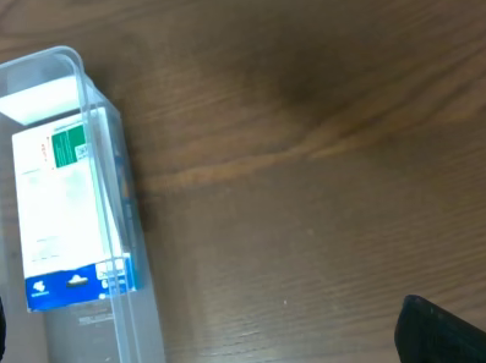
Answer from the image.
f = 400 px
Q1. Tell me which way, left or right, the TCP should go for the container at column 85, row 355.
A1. Hmm, left.

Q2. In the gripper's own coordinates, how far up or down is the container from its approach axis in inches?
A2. Shift 8.8 in down to line up.

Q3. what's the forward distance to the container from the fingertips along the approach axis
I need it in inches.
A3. Around 7.5 in forward.

